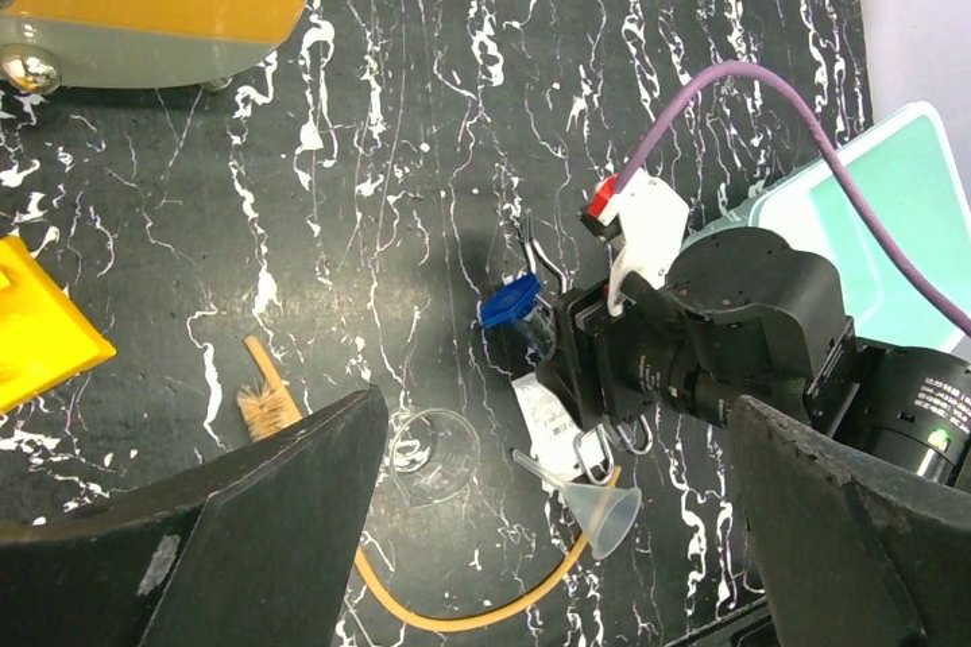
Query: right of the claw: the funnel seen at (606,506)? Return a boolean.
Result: true
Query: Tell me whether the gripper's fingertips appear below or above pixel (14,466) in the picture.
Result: above
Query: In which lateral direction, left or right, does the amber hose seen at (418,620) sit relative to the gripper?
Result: left
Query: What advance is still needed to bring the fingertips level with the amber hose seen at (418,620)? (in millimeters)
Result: 22
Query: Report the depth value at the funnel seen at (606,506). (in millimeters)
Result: 459
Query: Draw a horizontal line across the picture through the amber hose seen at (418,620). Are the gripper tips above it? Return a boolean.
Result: true
